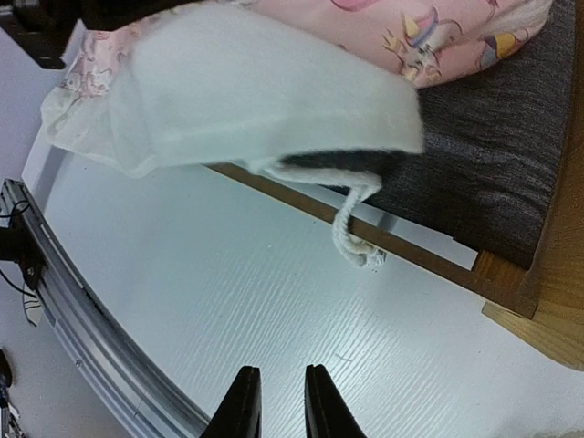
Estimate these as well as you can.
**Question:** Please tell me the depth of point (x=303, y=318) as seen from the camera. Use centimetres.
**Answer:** 26.8 centimetres.

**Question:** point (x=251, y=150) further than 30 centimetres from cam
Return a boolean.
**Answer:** False

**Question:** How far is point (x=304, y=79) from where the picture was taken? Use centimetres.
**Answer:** 13.4 centimetres.

